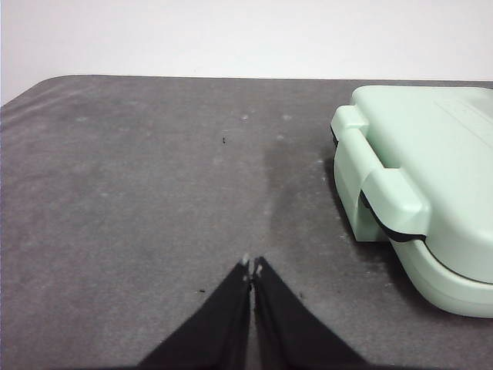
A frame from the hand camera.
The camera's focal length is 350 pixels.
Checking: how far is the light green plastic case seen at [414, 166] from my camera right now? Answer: Around 24.5 centimetres
